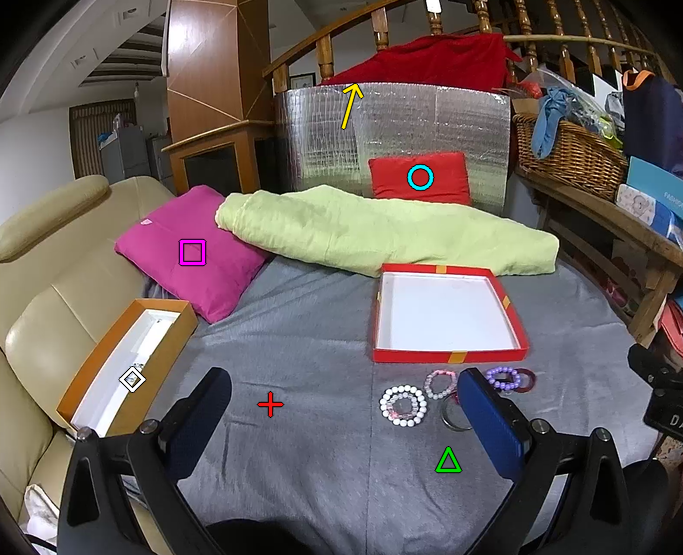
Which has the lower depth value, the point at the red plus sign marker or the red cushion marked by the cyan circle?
point at the red plus sign marker

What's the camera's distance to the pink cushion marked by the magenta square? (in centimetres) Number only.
56

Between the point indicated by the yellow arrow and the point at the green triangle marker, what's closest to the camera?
point at the green triangle marker

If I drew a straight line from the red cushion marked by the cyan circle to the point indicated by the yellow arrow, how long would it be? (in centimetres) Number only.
48

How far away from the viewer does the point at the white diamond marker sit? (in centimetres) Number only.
38

